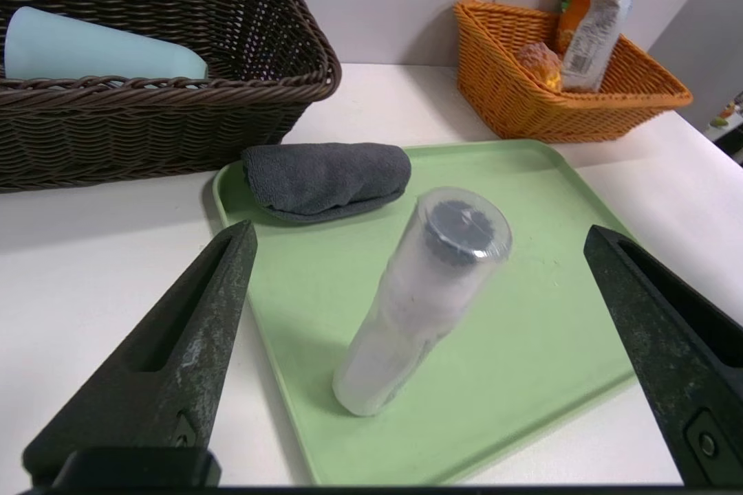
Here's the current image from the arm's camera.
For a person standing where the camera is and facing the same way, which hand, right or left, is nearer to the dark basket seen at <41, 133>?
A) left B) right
A

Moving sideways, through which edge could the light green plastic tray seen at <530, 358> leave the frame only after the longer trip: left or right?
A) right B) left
B

